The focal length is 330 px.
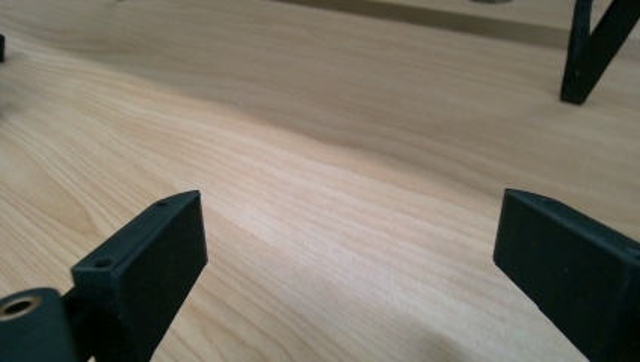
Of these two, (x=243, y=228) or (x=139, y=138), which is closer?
(x=243, y=228)

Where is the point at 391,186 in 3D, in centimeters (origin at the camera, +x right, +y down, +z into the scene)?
(3.3, 0.3, 15.2)

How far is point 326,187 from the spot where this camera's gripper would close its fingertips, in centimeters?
4.1

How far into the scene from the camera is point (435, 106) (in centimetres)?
19.4

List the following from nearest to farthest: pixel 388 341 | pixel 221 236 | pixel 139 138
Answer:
pixel 388 341
pixel 221 236
pixel 139 138

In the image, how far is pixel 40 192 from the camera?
0.158m

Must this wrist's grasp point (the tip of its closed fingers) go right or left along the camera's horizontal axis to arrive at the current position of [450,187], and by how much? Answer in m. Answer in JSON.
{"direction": "right", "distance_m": 0.051}

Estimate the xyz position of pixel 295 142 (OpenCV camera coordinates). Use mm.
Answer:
(-13, -21, 177)

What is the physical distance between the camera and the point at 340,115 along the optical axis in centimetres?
19.2

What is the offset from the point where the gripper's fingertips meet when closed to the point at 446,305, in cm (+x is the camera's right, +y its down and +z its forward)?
(3.5, 3.7, 0.1)

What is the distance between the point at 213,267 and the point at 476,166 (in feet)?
0.420

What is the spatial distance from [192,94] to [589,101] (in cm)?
24.3

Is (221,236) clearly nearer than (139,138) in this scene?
Yes

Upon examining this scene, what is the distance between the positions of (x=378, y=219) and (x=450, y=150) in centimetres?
6.0

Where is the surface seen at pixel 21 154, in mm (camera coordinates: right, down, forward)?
(-162, -14, 178)

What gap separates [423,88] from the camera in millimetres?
208

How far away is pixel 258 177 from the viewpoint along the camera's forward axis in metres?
0.160

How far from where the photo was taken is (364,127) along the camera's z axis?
0.602 ft

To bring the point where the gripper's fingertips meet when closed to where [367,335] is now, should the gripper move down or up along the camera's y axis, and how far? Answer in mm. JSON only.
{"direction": "down", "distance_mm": 44}

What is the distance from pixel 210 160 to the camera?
0.169 meters

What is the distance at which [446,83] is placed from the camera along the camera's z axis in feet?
0.692

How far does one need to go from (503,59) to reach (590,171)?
0.366ft

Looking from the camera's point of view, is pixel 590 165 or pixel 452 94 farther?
pixel 452 94

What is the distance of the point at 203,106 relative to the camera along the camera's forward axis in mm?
204

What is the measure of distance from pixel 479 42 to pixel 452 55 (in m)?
0.031

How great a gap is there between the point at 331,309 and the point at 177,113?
15.2cm

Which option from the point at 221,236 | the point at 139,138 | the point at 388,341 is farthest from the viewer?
the point at 139,138
